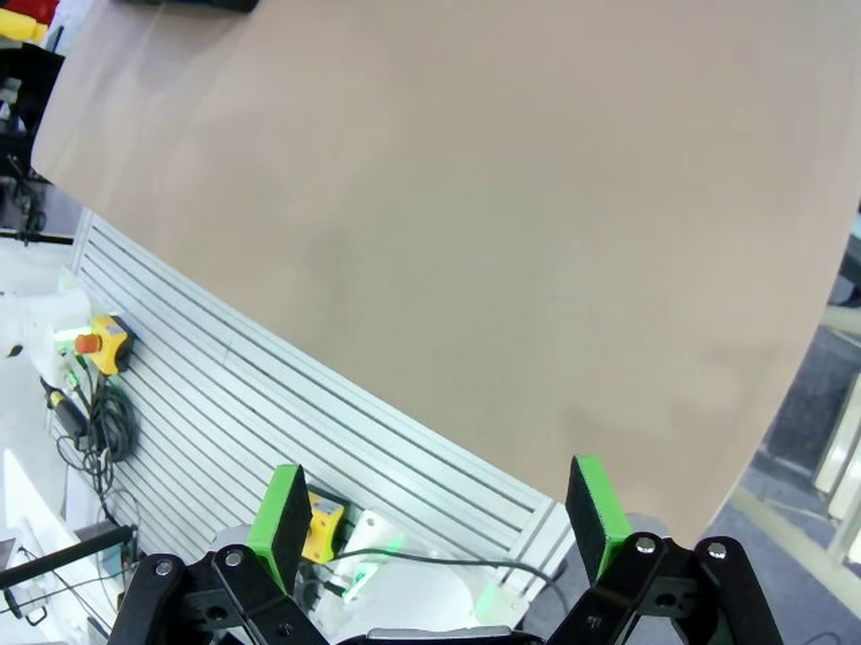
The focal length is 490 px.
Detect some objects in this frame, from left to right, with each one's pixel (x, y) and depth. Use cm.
- black object: [74, 422], 79.6 cm
- yellow plastic object: [110, 358], 71.3 cm
- coiled black cable: [112, 422], 76.0 cm
- black object: [112, 425], 76.0 cm
- yellow plastic object: [327, 515], 57.4 cm

